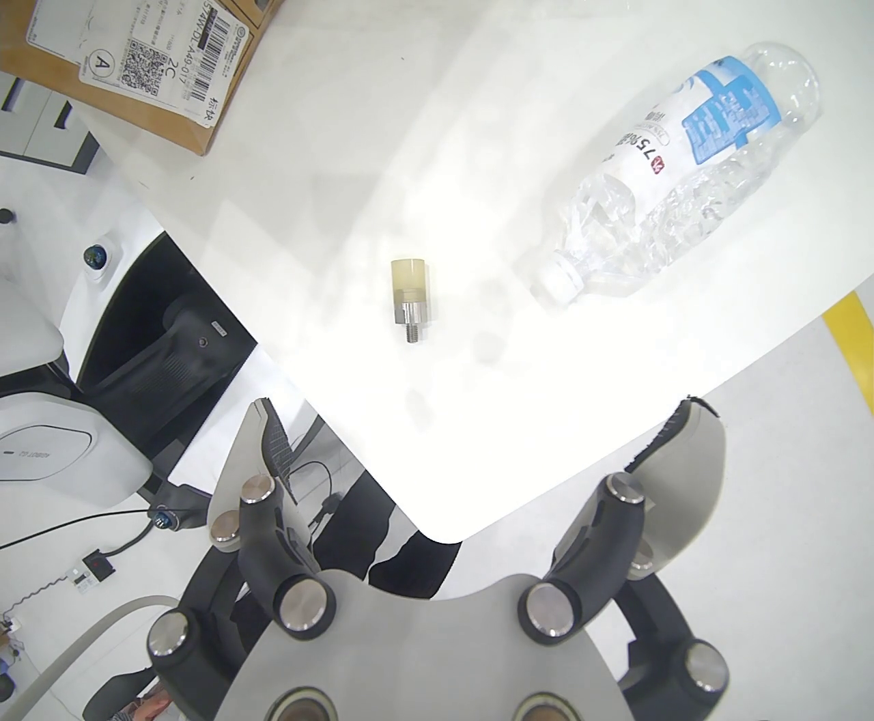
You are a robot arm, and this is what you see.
Which way, right or left in the camera's view, would the plastic bottle at pixel column 702, row 151 move if kicked on the side turned away from the white cap at pixel column 556, row 276?
Answer:
left
An arrow drawn on the photo from the white cap at pixel column 556, row 276 to the plastic bottle at pixel column 702, row 151 points which way horizontally, left or right?
Answer:
right
Compared with the white cap at pixel column 556, row 276, does the plastic bottle at pixel column 702, row 151 have more room between it and the photo's top edge?
Answer:
no
